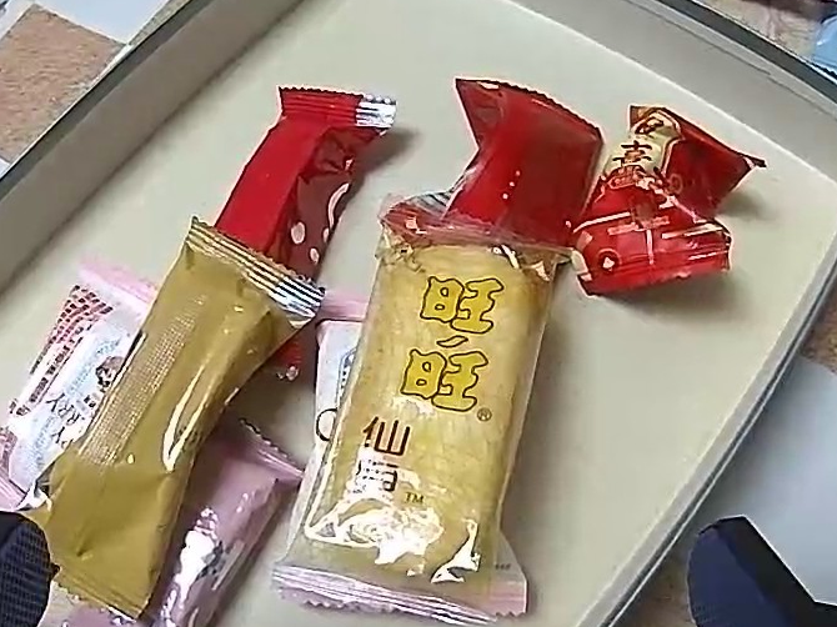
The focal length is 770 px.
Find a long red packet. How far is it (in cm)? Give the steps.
Pixel: (295, 195)
Edges: (260, 143), (350, 188)
Apparent size = √((350 - 260)² + (188 - 143)²) = 101 px
Real size ≈ 2.9 cm
Distance from the camera = focal length · real size / apparent size = 770 · 2.9 / 101 = 22.1 cm
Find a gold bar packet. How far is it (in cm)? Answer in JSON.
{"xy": [170, 432], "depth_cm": 17.3}
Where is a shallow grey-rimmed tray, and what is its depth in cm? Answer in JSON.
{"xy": [108, 95], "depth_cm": 23.1}
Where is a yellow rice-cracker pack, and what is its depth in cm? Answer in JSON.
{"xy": [432, 420], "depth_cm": 16.6}
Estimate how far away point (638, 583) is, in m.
0.146
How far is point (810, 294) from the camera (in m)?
0.173
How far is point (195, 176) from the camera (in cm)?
24.5
